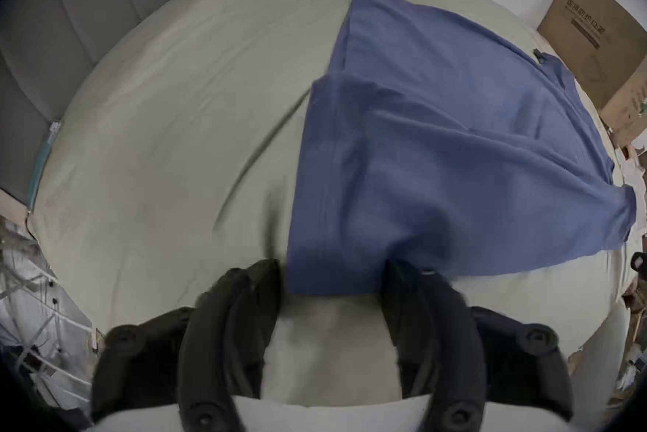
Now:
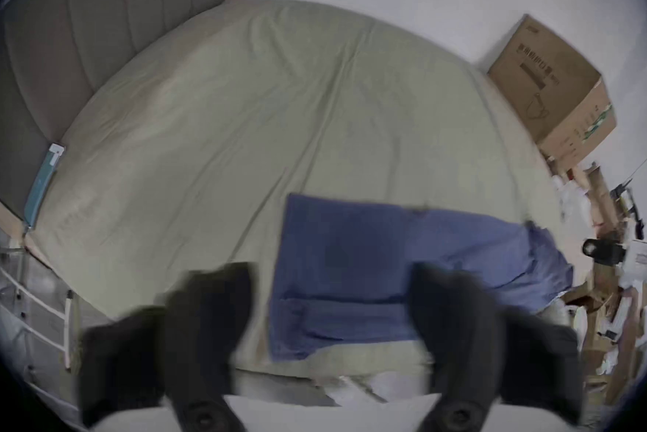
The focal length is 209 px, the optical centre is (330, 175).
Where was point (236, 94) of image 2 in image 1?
[240, 23]
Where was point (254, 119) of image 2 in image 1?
[261, 42]
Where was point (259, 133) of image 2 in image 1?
[266, 55]
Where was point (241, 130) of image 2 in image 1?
[241, 55]
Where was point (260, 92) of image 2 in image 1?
[271, 17]
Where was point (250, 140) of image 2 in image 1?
[252, 65]
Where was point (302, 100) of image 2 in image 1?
[329, 20]
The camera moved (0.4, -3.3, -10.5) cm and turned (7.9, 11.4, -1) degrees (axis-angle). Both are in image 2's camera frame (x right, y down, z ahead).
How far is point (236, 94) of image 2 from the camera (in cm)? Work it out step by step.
In image 1: (240, 23)
Lens distortion: too large to triangulate
Depth ≈ 30.7 cm
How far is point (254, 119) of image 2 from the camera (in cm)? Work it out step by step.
In image 1: (261, 42)
Lens distortion: too large to triangulate
Depth ≈ 28.7 cm
